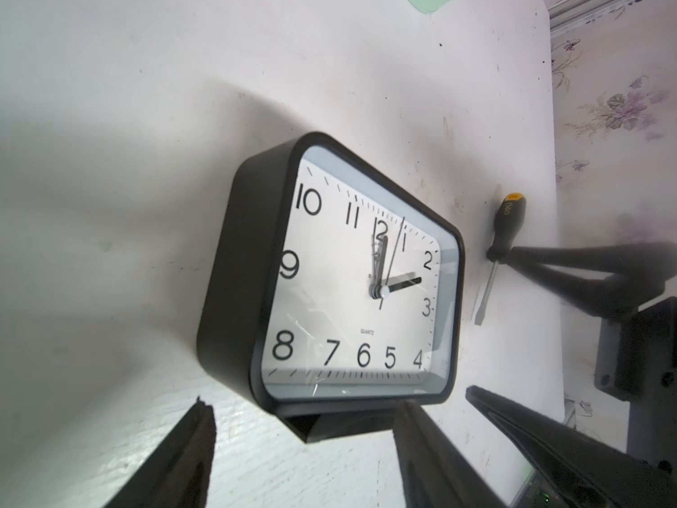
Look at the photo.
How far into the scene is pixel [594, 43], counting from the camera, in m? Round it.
0.65
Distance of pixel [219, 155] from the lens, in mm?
126
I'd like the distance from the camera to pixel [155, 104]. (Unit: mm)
107
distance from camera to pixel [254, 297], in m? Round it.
0.10
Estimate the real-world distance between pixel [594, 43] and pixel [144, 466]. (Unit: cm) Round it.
92
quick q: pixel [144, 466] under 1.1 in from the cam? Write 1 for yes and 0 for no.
0
